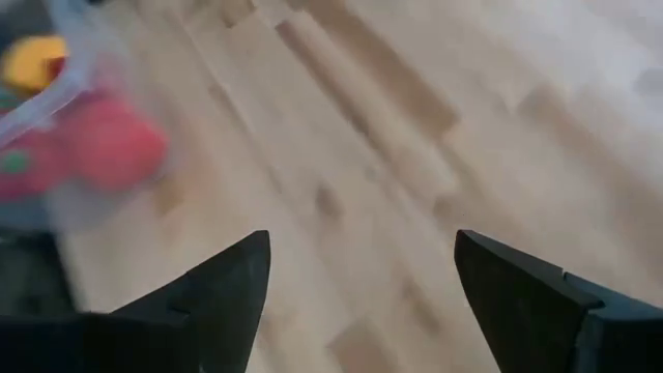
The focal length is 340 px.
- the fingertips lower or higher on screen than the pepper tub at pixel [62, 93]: lower
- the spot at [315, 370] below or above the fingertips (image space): below
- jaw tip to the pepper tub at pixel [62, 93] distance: 227 millimeters
